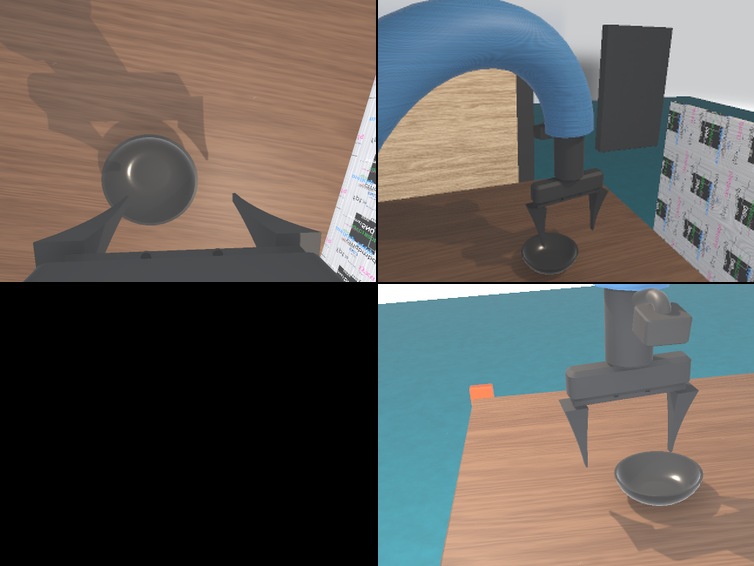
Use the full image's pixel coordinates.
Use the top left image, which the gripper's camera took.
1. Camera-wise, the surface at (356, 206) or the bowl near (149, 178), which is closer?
the bowl near (149, 178)
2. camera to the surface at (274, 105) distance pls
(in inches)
approx. 8.2 inches
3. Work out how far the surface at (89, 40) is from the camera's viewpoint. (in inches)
approx. 7.4 inches
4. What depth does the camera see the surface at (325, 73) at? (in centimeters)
approx. 20.5 centimeters
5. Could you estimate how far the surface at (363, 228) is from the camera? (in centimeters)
approx. 44.2 centimeters
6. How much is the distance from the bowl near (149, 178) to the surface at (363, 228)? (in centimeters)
approx. 55.8 centimeters
